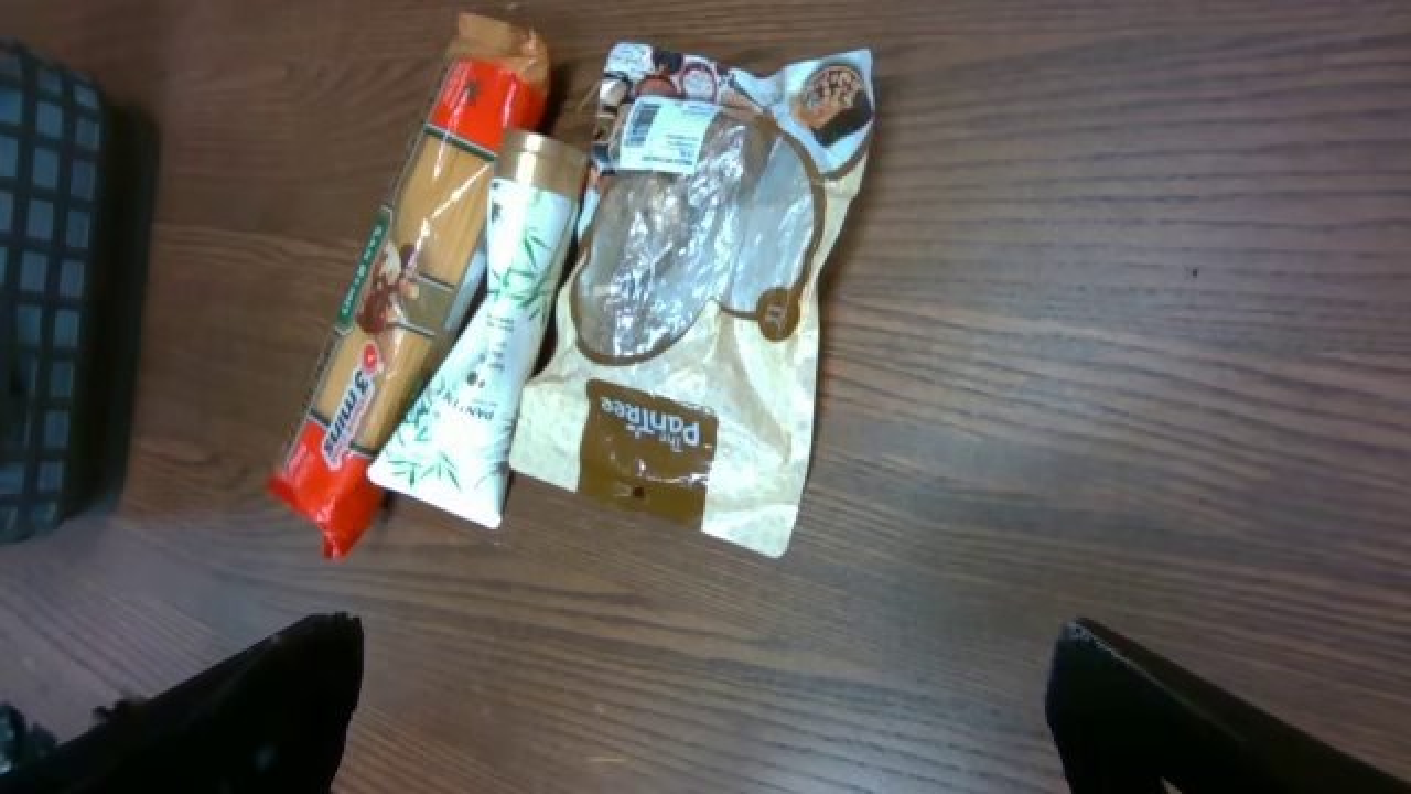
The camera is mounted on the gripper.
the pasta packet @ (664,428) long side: 0.22 m
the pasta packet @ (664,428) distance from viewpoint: 0.34 m
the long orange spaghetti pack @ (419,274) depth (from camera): 0.36 m
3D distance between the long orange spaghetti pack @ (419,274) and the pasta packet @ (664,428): 0.15 m
